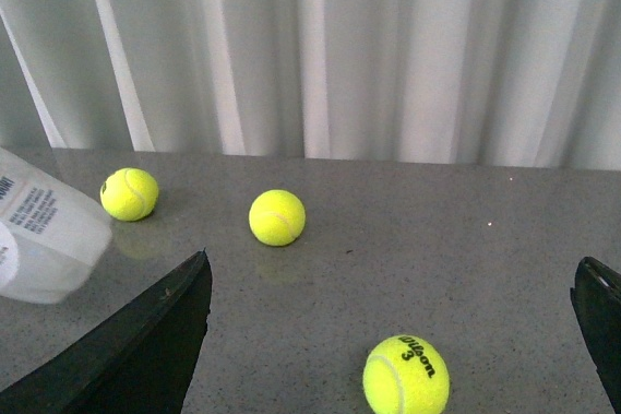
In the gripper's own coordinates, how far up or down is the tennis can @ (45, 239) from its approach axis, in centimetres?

Move 14.9 cm down.

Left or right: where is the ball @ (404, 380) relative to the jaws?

The ball @ (404, 380)? right.

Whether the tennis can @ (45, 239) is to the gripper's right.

nope

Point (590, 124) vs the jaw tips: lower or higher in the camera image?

In the camera image, point (590, 124) appears higher than the jaw tips.

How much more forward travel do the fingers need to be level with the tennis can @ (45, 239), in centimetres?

Roughly 19.0 cm.

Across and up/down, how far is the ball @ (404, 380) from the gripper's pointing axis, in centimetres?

Go 3.1 cm right and 21.9 cm down.

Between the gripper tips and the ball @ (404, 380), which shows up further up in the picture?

The gripper tips are further up in the picture.

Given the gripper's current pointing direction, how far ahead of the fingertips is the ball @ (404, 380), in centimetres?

Approximately 11.8 cm.

